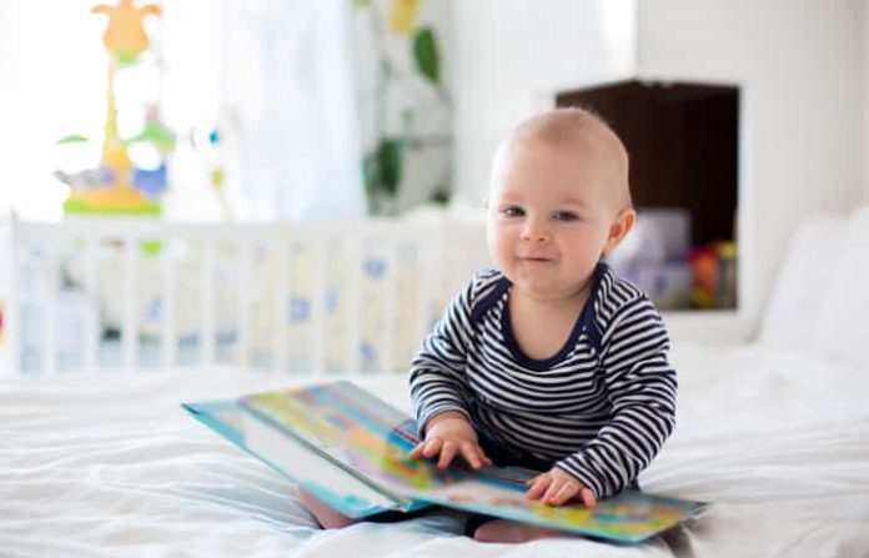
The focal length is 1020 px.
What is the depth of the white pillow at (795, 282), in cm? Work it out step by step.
Edges: (824, 215), (780, 348)
Real span ≈ 29.0 cm
Span in pixels = √((824 - 780)² + (348 - 215)²) = 140 px
Depth = focal length · real span / span in pixels = 1020 · 29.0 / 140 = 211.3 cm
